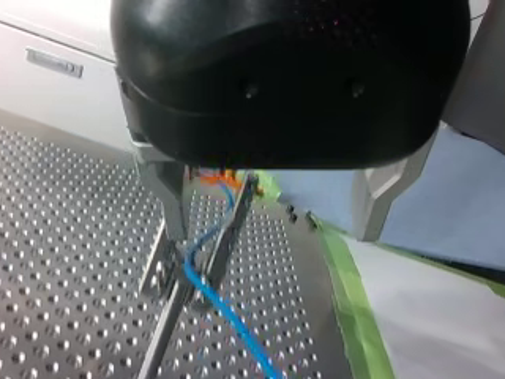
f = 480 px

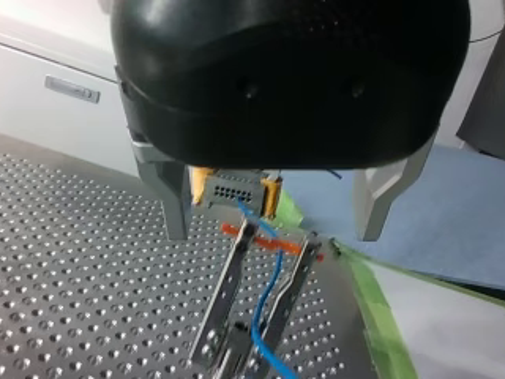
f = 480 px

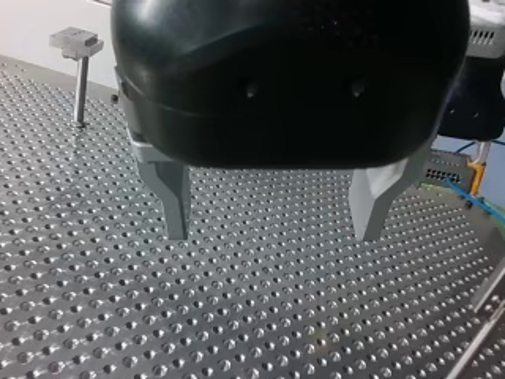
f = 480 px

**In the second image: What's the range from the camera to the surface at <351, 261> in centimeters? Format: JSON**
{"estimate_cm": 62.6}

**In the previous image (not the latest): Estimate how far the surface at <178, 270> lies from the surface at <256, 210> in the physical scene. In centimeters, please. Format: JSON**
{"estimate_cm": 15.3}

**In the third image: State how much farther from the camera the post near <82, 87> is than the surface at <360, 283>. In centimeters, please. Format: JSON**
{"estimate_cm": 10.8}

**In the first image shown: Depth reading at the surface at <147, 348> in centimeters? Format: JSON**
{"estimate_cm": 31.9}

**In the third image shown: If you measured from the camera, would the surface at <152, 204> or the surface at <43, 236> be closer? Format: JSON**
{"estimate": "surface at <43, 236>"}

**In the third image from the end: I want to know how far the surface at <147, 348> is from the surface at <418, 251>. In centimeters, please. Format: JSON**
{"estimate_cm": 51.6}

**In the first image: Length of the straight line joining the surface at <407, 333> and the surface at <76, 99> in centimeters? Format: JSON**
{"estimate_cm": 88.6}

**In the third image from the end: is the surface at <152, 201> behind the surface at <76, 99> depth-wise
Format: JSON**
{"estimate": false}

